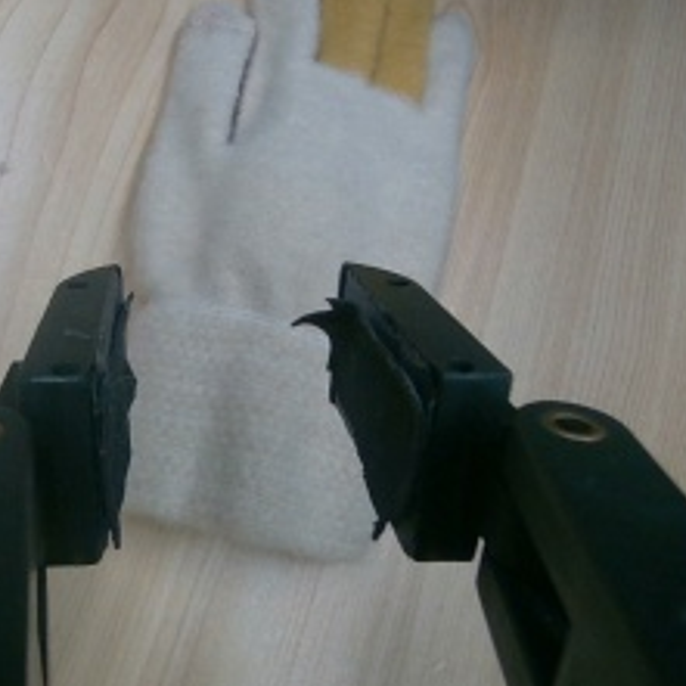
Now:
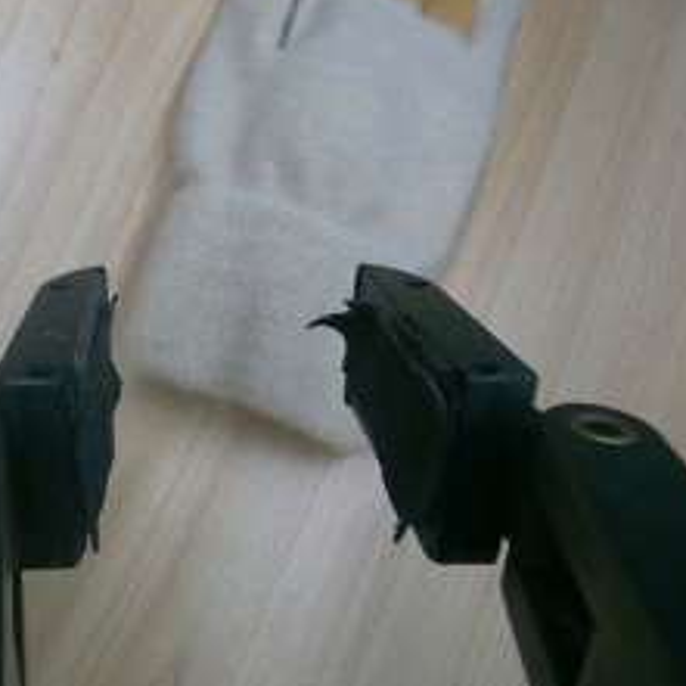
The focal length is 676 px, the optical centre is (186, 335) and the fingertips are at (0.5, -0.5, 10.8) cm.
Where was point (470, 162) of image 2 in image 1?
[435, 239]
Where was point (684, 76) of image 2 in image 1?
[640, 106]
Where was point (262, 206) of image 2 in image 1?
[228, 321]
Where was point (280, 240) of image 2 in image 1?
[250, 357]
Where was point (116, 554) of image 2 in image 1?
[123, 678]
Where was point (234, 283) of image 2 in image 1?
[208, 408]
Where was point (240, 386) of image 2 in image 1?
[224, 520]
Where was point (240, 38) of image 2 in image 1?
[189, 135]
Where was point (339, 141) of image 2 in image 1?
[299, 244]
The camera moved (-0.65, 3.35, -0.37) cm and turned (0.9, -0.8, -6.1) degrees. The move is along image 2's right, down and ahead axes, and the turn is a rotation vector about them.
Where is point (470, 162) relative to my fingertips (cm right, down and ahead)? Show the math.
Match in image 1: (435, 239)
Lens distortion: small
With the camera's turn undone = (435, 239) rotated by (-0.9, 0.8, 6.1) degrees = (454, 277)
Parallax in y = 277 - 162 = 115 px
Pixels from centre = 277 - 335 = -58 px
Depth = (focal length * move down - pixels from centre * move ahead) / parallax = (676 * 3.35 - (-58) * (-0.37)) / 115 = (2264.6 - 21.46) / 115 = 2243.14 / 115 = 19.5 cm
Right of the camera = (x - centre x) * depth / focal length = (470 - 186) * 19.5 / 676 = 8.2 cm
Down from the camera = (y - centre y) * depth / focal length = (162 - 335) * 19.5 / 676 = -5.0 cm
Offset = (right, down, depth) - fingertips = (8.2, -5.0, 19.5) - (0.5, -0.5, 10.8) = (7.7, -4.5, 8.7) cm
Between the fingers? no
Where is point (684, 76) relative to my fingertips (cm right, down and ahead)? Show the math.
Match in image 1: (640, 106)
Lens distortion: small
With the camera's turn undone = (640, 106) rotated by (-0.9, 0.8, 6.1) degrees = (673, 166)
Parallax in y = 166 - 76 = 90 px
Pixels from centre = 166 - 335 = -169 px
Depth = (focal length * move down - pixels from centre * move ahead) / parallax = (676 * 3.35 - (-169) * (-0.37)) / 90 = (2264.6 - 62.53) / 90 = 2202.07 / 90 = 24.5 cm
Right of the camera ~ 18.3 cm
Down from the camera ~ -9.5 cm
Offset = (right, down, depth) - fingertips = (18.3, -9.5, 24.5) - (0.5, -0.5, 10.8) = (17.8, -9.0, 13.7) cm
Between the fingers? no
